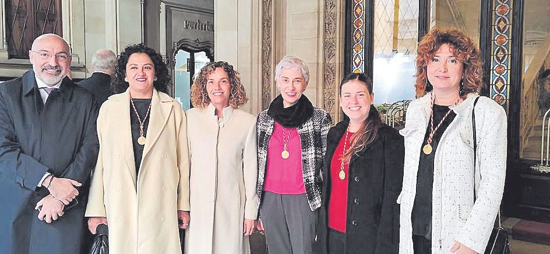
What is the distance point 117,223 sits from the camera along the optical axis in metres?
3.04

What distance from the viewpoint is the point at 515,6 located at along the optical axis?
17.2 ft

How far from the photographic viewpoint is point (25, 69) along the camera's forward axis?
7.89 metres

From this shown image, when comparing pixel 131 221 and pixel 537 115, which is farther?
pixel 537 115

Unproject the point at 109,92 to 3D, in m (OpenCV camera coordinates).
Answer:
(-1.54, -0.32, 4.59)

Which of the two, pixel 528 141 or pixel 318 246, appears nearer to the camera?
pixel 318 246

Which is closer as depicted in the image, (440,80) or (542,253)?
(440,80)

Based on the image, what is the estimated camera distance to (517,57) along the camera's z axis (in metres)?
5.23

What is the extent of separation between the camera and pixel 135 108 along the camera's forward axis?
315 cm

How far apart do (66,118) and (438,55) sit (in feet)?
7.31

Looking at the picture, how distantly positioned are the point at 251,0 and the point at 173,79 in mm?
4133

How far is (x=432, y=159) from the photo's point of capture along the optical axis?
2387 mm

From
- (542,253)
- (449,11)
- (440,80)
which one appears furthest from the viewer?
(449,11)

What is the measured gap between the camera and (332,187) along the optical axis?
2822 millimetres

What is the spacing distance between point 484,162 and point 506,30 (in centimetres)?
362

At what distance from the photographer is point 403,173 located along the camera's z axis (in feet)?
8.47

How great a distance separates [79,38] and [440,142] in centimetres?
764

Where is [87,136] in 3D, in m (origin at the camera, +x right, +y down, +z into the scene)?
(-1.19, 0.06, 3.15)

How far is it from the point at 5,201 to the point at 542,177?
500cm

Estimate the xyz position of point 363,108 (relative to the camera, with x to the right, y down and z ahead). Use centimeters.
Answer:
(48, -10, 272)

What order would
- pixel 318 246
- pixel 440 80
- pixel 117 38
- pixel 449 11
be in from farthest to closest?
1. pixel 117 38
2. pixel 449 11
3. pixel 318 246
4. pixel 440 80

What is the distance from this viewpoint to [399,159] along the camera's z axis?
8.56 ft

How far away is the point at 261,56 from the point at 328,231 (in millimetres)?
4088
